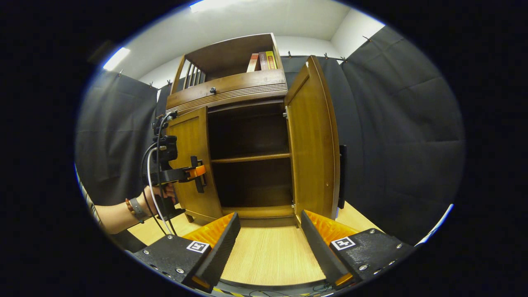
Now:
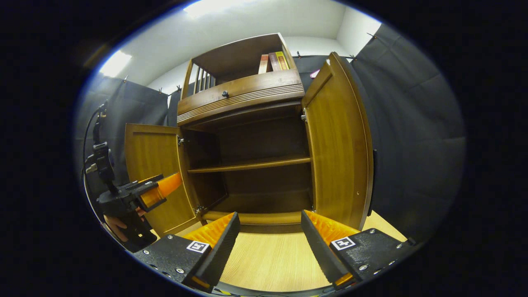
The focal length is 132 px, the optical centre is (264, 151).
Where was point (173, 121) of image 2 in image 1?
[162, 115]
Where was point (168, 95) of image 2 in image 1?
[158, 89]
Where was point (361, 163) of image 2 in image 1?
[328, 155]
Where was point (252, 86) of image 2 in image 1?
[239, 83]
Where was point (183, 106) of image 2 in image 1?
[173, 101]
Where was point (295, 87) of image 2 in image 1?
[279, 86]
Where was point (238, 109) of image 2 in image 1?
[225, 105]
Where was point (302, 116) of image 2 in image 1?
[284, 113]
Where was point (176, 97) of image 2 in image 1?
[166, 91]
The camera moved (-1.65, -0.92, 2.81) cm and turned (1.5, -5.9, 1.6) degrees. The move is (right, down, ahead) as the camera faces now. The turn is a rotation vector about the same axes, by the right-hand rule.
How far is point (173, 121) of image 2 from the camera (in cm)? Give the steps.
In image 1: (162, 115)
Lens distortion: too large to triangulate
Estimated depth ~ 137.6 cm
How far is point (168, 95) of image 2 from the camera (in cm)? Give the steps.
In image 1: (158, 89)
Lens distortion: too large to triangulate
Estimated depth ~ 140.8 cm
